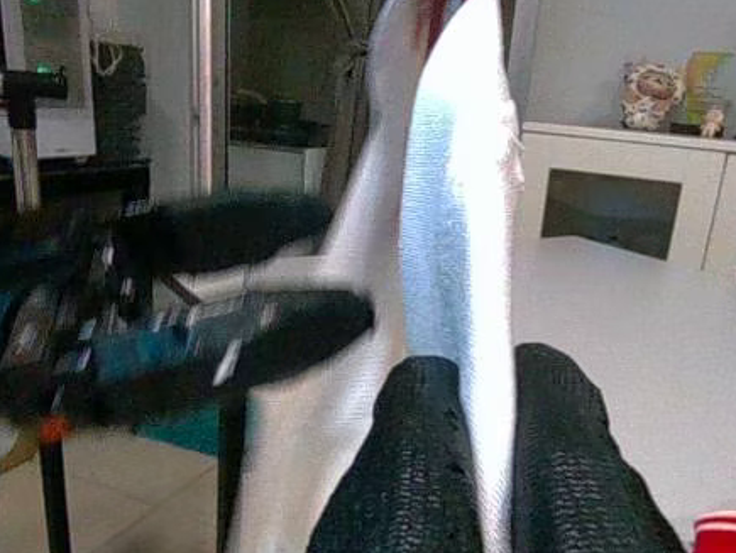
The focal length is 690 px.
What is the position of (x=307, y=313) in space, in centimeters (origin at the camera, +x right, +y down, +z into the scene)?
(-1.7, 1.0, 19.0)

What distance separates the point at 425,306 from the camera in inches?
3.91

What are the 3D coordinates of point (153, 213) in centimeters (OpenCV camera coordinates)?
(-7.3, -2.1, 24.1)

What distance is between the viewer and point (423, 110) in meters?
0.113

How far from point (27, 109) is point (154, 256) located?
2.046 feet

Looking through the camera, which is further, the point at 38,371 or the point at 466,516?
the point at 38,371

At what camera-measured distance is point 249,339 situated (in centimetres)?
18.5

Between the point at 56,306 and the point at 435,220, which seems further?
the point at 56,306

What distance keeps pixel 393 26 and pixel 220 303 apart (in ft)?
0.287

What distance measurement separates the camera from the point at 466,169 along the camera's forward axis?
100 millimetres

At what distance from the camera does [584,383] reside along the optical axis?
0.259 feet

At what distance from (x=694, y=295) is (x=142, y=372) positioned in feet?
2.818

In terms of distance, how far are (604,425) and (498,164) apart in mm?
44

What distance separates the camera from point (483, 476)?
7.0 cm

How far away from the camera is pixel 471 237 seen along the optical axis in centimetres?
9.4

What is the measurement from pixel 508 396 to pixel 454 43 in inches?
2.62

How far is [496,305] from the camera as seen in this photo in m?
0.088

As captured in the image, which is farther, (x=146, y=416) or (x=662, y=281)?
(x=662, y=281)

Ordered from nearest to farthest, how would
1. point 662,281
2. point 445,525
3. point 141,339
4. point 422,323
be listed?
point 445,525, point 422,323, point 141,339, point 662,281

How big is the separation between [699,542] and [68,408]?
0.993 feet

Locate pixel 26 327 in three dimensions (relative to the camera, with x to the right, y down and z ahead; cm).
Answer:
(-9.3, 1.4, 19.2)

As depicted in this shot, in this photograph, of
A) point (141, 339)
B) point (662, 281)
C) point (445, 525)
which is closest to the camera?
point (445, 525)

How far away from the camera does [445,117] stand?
0.358ft
